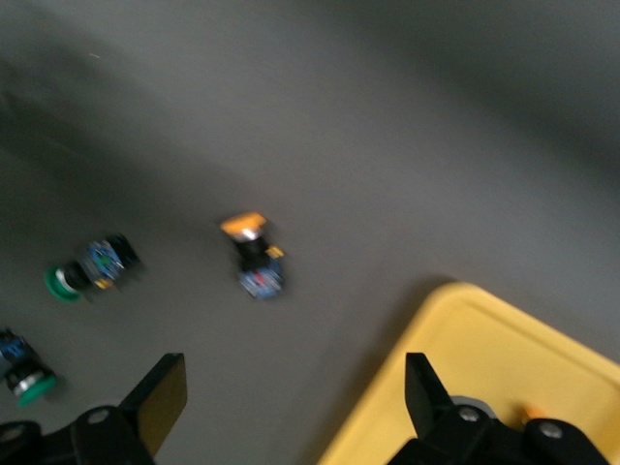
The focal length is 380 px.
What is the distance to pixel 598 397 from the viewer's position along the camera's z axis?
393 millimetres

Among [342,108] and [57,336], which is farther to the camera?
[57,336]

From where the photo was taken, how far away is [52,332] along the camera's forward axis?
41.2cm

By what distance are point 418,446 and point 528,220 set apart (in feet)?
1.116

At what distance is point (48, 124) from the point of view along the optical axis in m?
0.367

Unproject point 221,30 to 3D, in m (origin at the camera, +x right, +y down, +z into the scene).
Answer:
(-0.084, -0.188, 0.343)

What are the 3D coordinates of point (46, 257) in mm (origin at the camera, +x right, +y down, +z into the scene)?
(-284, 25, 395)

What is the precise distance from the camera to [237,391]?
16.34 inches

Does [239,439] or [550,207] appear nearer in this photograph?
[550,207]

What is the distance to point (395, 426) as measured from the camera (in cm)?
41.0

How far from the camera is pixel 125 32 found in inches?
13.69

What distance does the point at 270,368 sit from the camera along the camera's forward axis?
1.336 feet

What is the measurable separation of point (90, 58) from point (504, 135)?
0.398 metres

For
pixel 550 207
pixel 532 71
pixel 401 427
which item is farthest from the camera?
pixel 401 427

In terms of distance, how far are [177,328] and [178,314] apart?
0.056 ft

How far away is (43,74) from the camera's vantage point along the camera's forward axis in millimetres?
358

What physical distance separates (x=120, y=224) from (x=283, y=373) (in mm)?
233

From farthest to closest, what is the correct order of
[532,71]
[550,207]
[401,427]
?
1. [401,427]
2. [550,207]
3. [532,71]

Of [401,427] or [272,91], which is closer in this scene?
[272,91]

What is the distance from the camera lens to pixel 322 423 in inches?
16.42

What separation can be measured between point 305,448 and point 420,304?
0.698 feet

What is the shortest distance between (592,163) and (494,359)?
0.215m

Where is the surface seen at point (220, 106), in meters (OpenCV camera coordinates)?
(-0.088, -0.122, 0.356)
